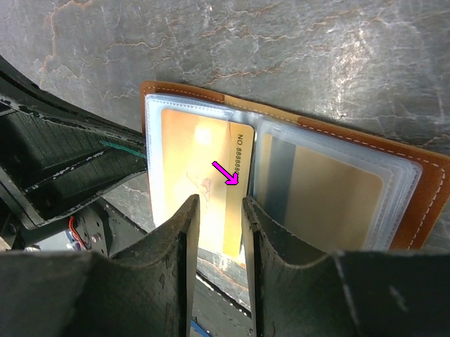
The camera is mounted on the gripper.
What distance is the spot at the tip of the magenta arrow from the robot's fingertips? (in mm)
13 millimetres.
